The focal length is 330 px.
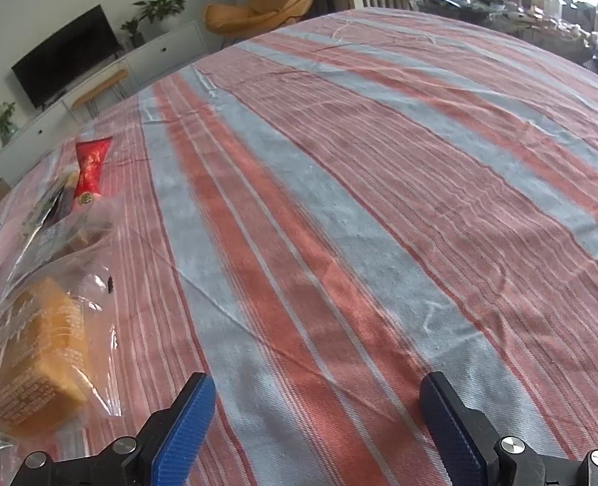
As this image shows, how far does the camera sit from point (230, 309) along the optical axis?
0.523 feet

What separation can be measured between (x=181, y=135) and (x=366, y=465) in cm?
31.8

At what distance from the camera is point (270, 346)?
141 millimetres

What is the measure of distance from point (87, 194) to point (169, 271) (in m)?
0.14

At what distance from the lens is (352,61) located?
345 millimetres

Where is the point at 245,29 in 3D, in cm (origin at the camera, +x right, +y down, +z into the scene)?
(-31.3, -123.6, 161.6)

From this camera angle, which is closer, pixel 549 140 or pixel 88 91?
pixel 549 140

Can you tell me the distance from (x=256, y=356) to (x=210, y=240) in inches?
3.29

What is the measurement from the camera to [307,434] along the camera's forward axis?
112 mm

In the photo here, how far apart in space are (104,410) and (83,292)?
0.215ft

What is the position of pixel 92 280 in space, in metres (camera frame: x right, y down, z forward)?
(-0.122, 0.018, 0.169)

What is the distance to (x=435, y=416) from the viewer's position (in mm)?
91

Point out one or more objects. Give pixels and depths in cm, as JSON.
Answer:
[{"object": "bread bag", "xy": [39, 349], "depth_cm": 11.6}]

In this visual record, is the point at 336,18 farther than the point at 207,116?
Yes

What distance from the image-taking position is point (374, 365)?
0.407 ft

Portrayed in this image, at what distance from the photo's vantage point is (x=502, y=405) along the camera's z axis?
9.9 centimetres

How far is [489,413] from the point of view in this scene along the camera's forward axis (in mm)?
98

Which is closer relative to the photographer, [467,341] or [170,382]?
[467,341]
